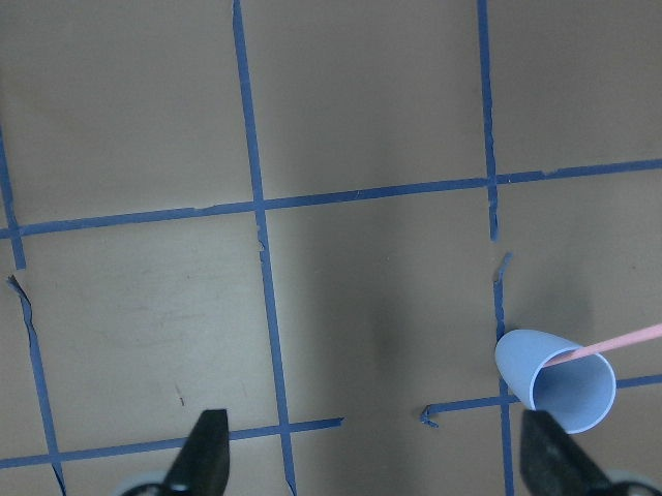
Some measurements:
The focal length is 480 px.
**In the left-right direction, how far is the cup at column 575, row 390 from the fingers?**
Maybe 217 millimeters to the right.

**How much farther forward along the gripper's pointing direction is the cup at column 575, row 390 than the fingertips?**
Close to 290 millimeters.

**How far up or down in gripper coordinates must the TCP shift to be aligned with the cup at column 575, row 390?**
Move 110 millimeters down.

